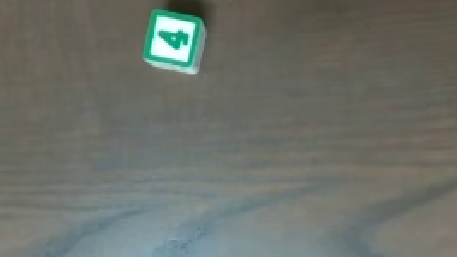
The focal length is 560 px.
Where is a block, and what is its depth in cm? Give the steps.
Position in the image: (178, 33)
Opposite edges: (169, 69), (180, 14)
Size in the image = sqrt((180 - 169)^2 + (69 - 14)^2) = 56 px
Actual size ≈ 3.2 cm
Distance from the camera = focal length * actual size / size in the image = 560 * 3.2 / 56 = 32.0 cm
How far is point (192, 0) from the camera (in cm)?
34.6
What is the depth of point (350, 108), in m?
0.346
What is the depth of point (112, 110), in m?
0.358
